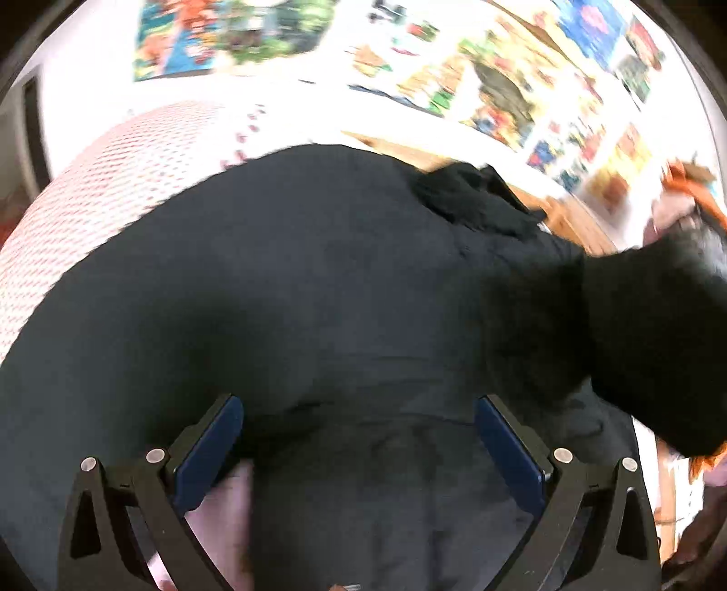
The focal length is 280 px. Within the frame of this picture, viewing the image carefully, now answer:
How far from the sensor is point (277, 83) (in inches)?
17.82

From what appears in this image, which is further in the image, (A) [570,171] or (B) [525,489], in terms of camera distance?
(A) [570,171]

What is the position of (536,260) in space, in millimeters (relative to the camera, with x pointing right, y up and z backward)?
(283, 87, -380)

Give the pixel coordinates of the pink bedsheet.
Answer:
(100, 182)

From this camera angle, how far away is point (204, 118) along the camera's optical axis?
0.231m

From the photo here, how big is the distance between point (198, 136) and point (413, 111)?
524 millimetres

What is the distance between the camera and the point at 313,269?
22.6cm

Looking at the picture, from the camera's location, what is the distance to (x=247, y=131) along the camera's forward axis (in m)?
0.254

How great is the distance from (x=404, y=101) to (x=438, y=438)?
67.1cm

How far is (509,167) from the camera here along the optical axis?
64.0cm

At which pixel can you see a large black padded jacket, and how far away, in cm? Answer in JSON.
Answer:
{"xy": [318, 282], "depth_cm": 22.4}

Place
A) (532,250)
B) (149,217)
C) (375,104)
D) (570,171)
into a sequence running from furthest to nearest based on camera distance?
(570,171) > (375,104) > (532,250) > (149,217)

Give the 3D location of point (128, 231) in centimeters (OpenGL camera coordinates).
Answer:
(-17.7, 6.4, -15.4)

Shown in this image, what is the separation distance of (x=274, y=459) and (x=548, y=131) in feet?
3.042

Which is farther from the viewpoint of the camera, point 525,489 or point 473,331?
point 473,331

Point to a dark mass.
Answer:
[654, 337]

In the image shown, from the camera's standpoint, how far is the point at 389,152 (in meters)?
0.563

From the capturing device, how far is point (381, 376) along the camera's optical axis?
0.214m

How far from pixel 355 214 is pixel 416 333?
0.427ft

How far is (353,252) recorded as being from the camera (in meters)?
0.248
